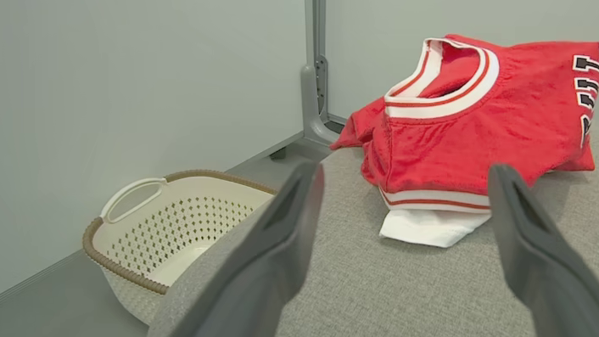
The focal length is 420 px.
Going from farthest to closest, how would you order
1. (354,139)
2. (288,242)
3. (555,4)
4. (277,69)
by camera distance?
1. (277,69)
2. (555,4)
3. (354,139)
4. (288,242)

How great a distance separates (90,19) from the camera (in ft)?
2.081

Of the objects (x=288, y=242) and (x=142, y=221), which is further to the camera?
(x=142, y=221)

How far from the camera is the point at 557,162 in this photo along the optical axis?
25.0 cm

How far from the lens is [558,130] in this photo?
10.40 inches

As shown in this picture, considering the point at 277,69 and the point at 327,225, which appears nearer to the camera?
the point at 327,225

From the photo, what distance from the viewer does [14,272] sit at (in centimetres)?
67.2

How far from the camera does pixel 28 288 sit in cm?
73.6

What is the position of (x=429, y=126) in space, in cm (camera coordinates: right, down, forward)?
(9.6, -3.1, 29.2)

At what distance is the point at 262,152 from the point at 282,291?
918 mm

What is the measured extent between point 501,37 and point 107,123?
72.7cm

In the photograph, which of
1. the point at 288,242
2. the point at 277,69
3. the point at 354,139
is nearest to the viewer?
the point at 288,242

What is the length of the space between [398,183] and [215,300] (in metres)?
0.224

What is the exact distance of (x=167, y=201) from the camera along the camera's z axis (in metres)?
0.770

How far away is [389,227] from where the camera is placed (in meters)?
0.289

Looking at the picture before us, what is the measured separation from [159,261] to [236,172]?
268 mm

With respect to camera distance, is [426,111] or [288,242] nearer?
[288,242]

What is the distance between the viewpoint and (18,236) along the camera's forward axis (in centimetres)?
65.9

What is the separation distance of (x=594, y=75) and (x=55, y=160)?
688mm

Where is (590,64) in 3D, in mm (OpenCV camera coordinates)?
(224, -81, 278)

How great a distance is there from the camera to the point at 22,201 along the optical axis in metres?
0.649

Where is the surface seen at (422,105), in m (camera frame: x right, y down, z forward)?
(0.092, -0.048, 0.298)
